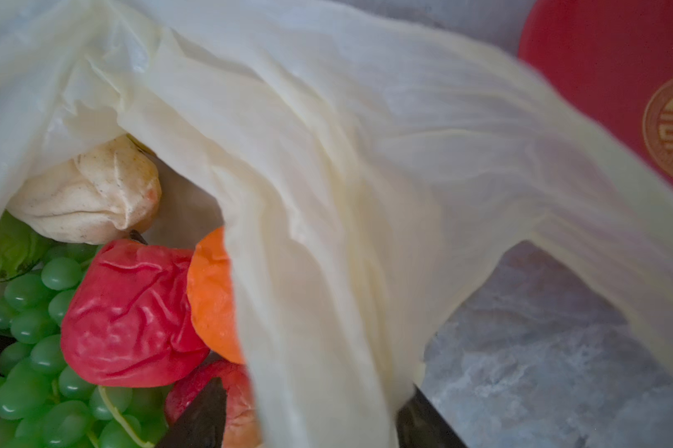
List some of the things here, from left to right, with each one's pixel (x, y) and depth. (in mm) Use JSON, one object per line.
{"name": "beige artificial fruit", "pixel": [109, 191], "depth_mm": 143}
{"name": "orange fruit", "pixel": [210, 297], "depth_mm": 118}

